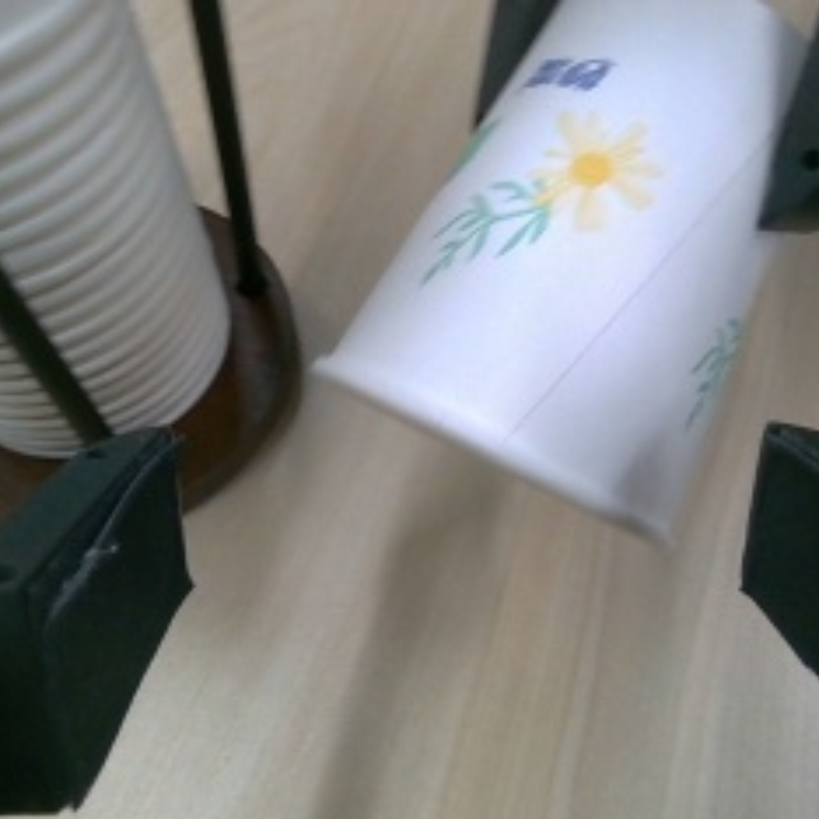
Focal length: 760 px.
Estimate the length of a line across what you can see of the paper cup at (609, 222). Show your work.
Actual size ≈ 5.1 cm
Edge pixels: (466, 151), (751, 294)
Size in the image = √((751 - 466)² + (294 - 151)²) = 319 px
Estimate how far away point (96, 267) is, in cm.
13.9
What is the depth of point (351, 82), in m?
0.276
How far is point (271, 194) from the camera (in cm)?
24.6
